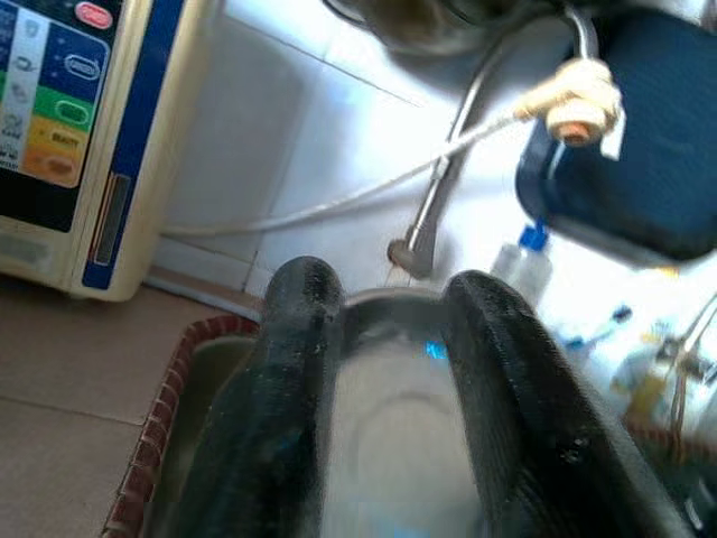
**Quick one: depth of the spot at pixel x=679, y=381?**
67.5 centimeters.

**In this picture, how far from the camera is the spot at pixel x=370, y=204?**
53.4 centimeters.

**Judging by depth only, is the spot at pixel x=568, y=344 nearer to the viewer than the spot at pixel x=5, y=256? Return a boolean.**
False

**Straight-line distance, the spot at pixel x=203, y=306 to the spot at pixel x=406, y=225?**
25.0 centimeters.

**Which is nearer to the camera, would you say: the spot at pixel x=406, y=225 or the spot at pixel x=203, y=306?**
The spot at pixel x=203, y=306.

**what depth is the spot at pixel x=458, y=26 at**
40.4 centimeters.

